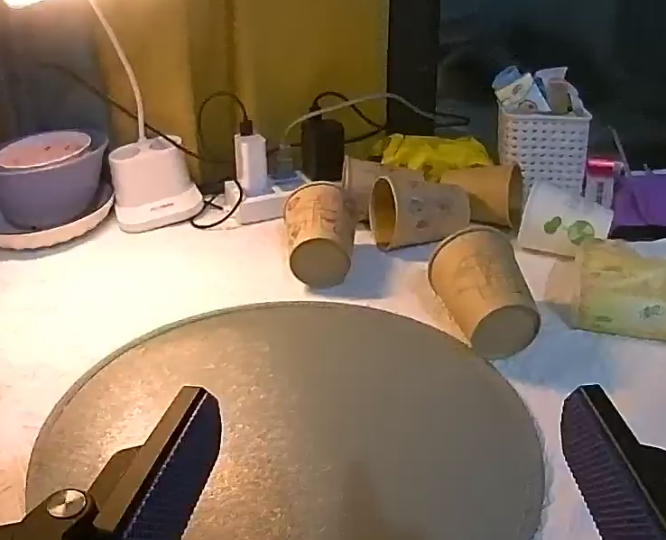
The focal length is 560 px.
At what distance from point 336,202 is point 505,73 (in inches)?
10.71

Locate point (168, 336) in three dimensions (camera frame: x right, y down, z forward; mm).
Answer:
(-129, 53, 421)

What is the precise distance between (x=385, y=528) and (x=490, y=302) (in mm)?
169

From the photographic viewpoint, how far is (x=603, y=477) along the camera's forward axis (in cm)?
8.9

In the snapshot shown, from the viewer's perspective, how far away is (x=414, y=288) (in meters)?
0.479

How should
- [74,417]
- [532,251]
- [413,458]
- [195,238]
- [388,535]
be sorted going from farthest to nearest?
[195,238] → [532,251] → [74,417] → [413,458] → [388,535]

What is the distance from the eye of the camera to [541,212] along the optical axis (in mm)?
483

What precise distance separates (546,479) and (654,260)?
0.198 m

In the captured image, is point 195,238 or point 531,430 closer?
point 531,430

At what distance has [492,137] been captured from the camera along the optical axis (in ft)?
2.275

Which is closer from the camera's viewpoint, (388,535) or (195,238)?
(388,535)

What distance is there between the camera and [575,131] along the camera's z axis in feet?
1.798

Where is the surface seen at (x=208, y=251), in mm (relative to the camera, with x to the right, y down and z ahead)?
(-126, -18, 551)

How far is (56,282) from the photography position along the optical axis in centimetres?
49.1

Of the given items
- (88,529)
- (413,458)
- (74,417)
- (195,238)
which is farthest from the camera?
(195,238)

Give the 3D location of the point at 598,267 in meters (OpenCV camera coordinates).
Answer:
(0.202, -0.001, 0.390)

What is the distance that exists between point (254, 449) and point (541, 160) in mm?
436

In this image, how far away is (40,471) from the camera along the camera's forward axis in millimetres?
294

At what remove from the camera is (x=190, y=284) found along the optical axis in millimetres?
495

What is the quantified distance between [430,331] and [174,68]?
0.406 metres

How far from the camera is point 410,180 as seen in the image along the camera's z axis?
1.726 feet

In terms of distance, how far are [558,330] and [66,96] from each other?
23.75 inches

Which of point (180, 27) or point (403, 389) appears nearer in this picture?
point (403, 389)
